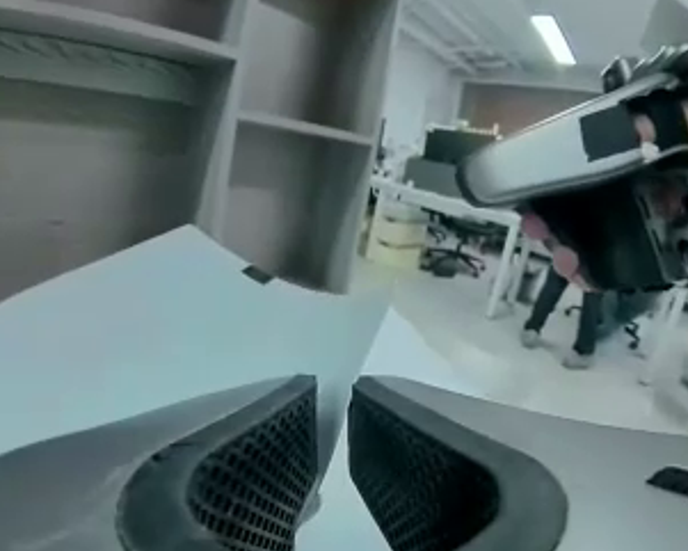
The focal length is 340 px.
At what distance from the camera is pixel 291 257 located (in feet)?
2.164

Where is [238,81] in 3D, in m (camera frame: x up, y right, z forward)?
(0.213, -0.117, 0.332)

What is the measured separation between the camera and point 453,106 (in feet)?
15.651

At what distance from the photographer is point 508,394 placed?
1.677 meters

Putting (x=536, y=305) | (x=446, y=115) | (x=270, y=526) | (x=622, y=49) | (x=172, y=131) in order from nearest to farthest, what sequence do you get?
(x=270, y=526), (x=172, y=131), (x=536, y=305), (x=622, y=49), (x=446, y=115)

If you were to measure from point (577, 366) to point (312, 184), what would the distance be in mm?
2122

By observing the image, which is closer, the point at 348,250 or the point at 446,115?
the point at 348,250

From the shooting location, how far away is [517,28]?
319.8 centimetres

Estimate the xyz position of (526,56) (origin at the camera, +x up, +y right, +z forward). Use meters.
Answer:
(2.906, 2.589, 3.851)

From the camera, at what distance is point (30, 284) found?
36.2cm

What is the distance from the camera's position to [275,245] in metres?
0.622

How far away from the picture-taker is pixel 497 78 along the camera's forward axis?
14.642ft

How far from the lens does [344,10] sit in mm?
503

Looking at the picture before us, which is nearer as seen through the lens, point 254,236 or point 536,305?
point 254,236

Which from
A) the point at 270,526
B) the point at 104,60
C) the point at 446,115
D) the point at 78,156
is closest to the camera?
the point at 270,526

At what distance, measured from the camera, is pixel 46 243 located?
35.9cm

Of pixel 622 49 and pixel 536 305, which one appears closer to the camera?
pixel 536 305

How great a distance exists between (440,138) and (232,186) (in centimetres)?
253.3

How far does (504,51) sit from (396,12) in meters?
4.689

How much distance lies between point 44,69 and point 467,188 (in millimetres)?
453

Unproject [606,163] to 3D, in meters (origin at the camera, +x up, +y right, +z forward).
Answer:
(0.041, 0.109, 0.118)

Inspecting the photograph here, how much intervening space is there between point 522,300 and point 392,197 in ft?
4.917

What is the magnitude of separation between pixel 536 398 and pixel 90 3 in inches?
83.50
